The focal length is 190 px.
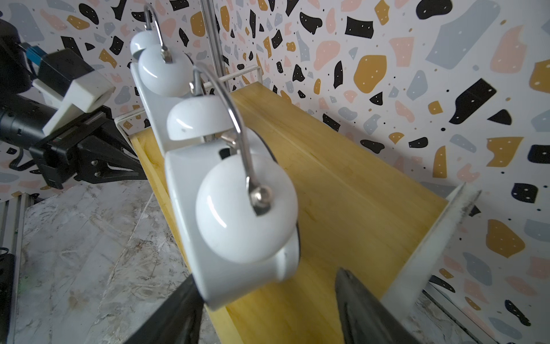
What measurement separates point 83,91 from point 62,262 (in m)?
0.518

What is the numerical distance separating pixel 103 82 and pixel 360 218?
11.01 inches

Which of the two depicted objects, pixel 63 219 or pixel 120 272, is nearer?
pixel 120 272

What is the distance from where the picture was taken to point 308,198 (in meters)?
0.173

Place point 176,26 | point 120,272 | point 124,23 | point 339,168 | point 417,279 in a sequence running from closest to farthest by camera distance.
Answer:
1. point 417,279
2. point 339,168
3. point 120,272
4. point 124,23
5. point 176,26

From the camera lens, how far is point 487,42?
22.3 cm

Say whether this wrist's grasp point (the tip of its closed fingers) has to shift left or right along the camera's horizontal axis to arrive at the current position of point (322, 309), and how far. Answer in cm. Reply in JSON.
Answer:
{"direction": "right", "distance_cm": 3.2}

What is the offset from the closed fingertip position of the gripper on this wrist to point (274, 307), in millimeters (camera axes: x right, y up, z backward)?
(2, -31, -27)

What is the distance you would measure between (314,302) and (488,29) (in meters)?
0.330

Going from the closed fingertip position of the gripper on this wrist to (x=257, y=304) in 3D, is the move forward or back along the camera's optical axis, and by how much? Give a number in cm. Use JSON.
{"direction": "forward", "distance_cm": 2.9}

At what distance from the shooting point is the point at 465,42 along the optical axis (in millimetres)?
237

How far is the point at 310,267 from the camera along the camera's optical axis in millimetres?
136

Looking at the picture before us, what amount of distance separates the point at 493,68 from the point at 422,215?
8.48 inches

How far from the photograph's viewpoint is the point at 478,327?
1.253ft

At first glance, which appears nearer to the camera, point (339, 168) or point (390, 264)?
point (390, 264)

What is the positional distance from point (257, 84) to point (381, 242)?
10.45 inches

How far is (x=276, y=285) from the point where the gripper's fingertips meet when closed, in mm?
41

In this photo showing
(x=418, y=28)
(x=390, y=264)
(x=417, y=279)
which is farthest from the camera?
(x=418, y=28)

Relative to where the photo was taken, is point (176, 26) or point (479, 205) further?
point (176, 26)

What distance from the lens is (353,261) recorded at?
0.453 ft

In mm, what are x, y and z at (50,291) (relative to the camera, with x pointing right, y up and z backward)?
(-499, -255, -435)

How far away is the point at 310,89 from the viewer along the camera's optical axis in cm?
47.1

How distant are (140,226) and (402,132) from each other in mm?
657

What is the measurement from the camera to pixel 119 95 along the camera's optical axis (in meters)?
0.631

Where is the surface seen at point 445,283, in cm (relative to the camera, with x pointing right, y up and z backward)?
(37.2, -22.3, -40.9)

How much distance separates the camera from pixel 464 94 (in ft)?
0.852

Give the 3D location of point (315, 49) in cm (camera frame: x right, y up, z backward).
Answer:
(9.5, 24.1, -41.0)
